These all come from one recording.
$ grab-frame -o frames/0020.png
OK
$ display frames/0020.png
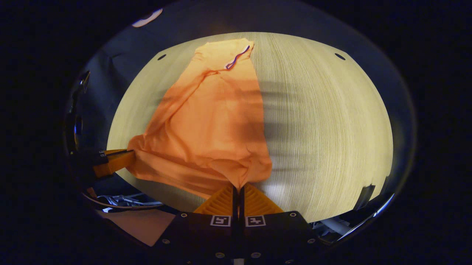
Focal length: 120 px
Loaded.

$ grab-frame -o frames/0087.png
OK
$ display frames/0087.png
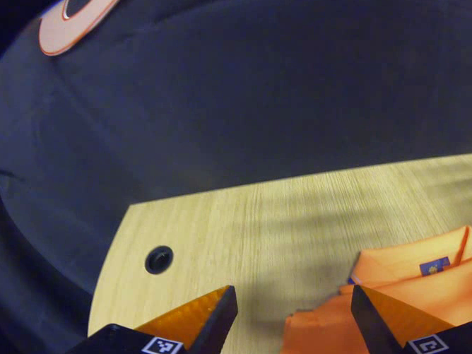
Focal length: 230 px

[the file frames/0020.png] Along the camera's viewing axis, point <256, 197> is 10.7 centimetres out.
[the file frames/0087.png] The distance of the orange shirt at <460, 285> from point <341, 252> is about 15.4 centimetres.
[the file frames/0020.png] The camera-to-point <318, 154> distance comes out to 15.5 centimetres.
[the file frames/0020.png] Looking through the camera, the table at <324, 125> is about 16.5 centimetres away.
